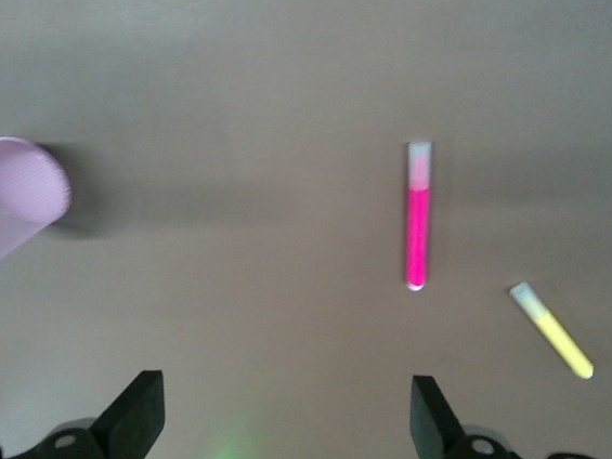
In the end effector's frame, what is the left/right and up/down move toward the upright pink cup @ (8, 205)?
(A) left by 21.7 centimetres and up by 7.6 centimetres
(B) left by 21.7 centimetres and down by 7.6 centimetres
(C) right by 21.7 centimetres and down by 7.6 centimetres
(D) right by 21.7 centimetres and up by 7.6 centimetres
(A) left by 21.7 centimetres and up by 7.6 centimetres

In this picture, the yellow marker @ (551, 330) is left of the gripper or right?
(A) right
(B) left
(A) right

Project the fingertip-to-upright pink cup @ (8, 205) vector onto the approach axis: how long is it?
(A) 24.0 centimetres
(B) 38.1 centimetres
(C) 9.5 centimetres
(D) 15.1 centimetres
(D) 15.1 centimetres

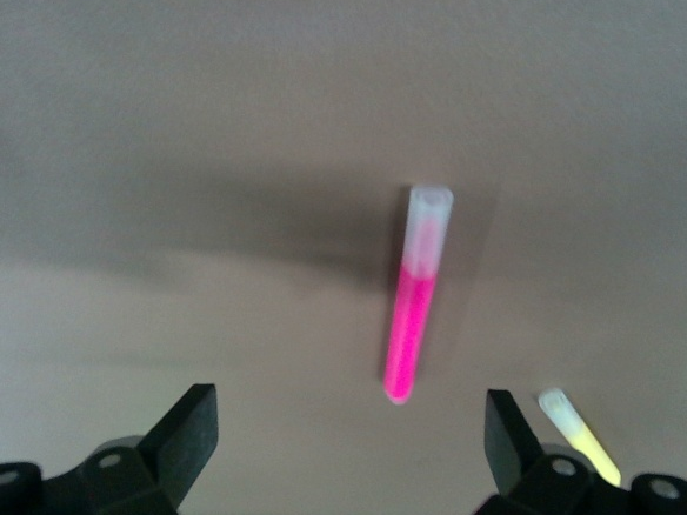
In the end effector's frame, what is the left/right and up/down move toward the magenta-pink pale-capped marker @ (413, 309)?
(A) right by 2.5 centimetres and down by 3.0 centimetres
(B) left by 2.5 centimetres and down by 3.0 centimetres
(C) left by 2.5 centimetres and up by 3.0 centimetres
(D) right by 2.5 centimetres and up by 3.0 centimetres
(D) right by 2.5 centimetres and up by 3.0 centimetres

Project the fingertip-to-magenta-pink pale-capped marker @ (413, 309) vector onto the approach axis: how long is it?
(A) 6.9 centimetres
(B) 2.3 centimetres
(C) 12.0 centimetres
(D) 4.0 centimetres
(D) 4.0 centimetres

